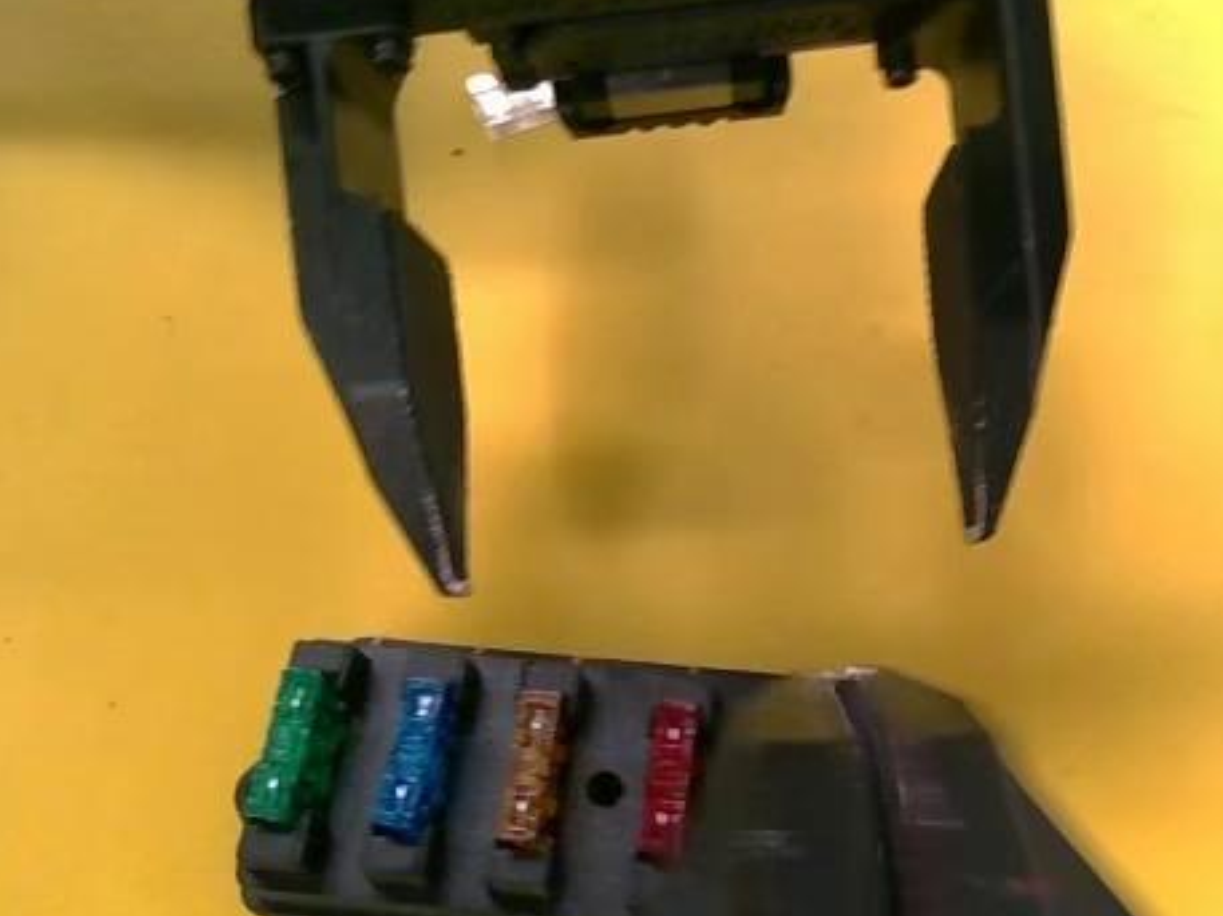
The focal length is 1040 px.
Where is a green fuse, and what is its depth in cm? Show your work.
Position in the image: (306, 729)
Endpoints: (278, 825), (325, 674)
Span in the image = √((325 − 278)² + (825 − 674)²) = 158 px
Actual span ≈ 1.9 cm
Depth = focal length × actual span ÷ span in the image = 1040 × 1.9 ÷ 158 = 12.5 cm
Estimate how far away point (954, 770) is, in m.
0.074
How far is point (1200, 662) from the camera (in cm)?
17.1
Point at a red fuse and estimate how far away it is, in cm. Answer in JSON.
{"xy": [675, 724], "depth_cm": 13.1}
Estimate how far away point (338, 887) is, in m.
0.128
